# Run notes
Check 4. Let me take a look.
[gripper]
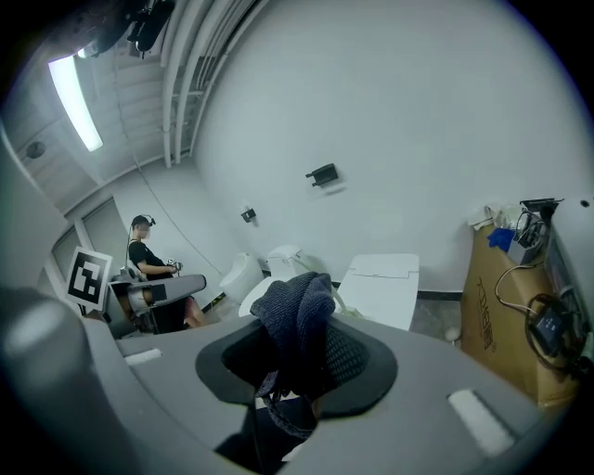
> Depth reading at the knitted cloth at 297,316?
Maybe 0.087 m.
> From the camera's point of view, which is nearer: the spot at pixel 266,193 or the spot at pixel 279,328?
The spot at pixel 279,328 is in front.
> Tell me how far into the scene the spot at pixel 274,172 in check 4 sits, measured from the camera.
1.112 m, roughly.
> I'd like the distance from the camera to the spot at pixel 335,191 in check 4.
Approximately 0.889 m.
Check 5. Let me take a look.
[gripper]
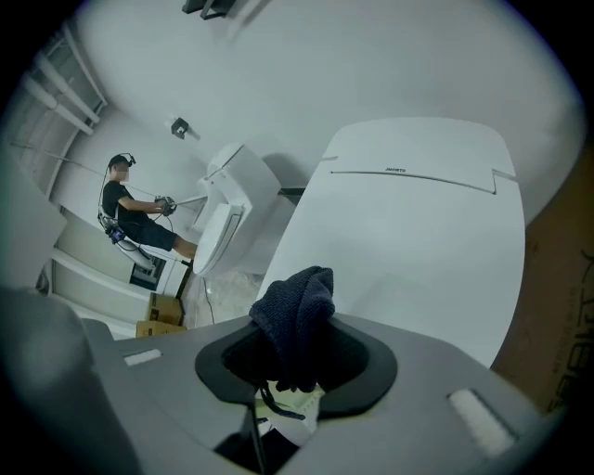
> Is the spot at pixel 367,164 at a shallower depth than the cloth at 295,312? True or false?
False.
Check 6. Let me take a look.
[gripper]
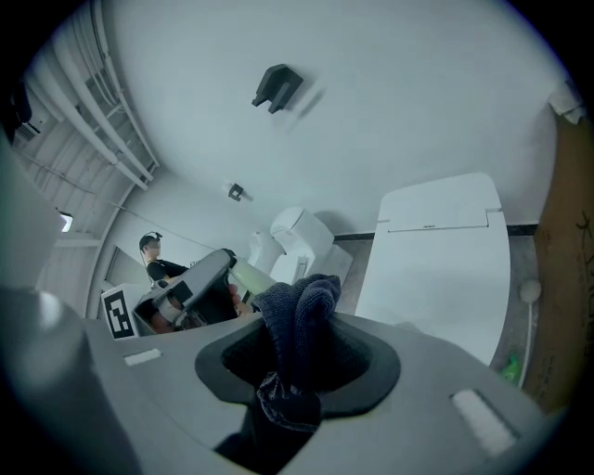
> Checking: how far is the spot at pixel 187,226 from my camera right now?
About 1.937 m.
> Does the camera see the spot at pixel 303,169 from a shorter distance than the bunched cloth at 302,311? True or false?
False.
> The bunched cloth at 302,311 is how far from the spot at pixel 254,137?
Best guess: 0.890 m.
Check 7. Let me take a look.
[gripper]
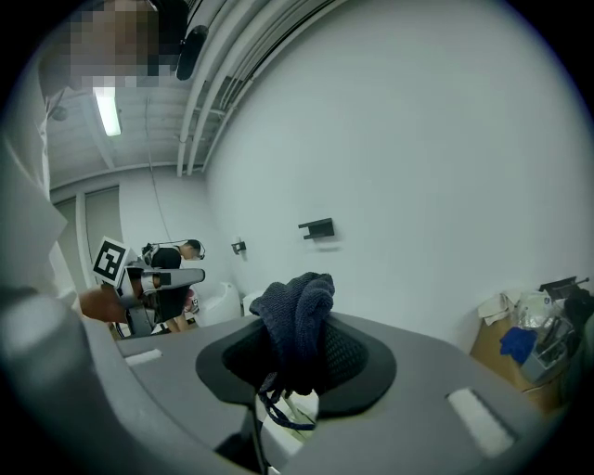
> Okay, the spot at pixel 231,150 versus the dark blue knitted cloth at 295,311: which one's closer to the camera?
It's the dark blue knitted cloth at 295,311.
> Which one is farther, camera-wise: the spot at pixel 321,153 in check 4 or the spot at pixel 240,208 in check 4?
That would be the spot at pixel 240,208 in check 4.
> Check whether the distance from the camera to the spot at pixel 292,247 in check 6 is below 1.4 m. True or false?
True.
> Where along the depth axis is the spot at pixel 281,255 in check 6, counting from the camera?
It's about 1.081 m away.
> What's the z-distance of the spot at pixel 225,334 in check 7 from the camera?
Looks like 0.065 m.
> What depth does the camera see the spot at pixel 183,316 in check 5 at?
1.645 m, roughly.
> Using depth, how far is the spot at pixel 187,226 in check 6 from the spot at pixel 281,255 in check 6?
Around 1.916 m.
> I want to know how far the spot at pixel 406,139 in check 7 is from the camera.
About 0.387 m from the camera.
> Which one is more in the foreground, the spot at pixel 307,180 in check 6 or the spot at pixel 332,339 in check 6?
The spot at pixel 332,339 in check 6 is nearer.
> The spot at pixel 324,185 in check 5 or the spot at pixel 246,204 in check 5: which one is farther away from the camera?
Probably the spot at pixel 246,204 in check 5.
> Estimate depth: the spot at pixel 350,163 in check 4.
0.726 m.
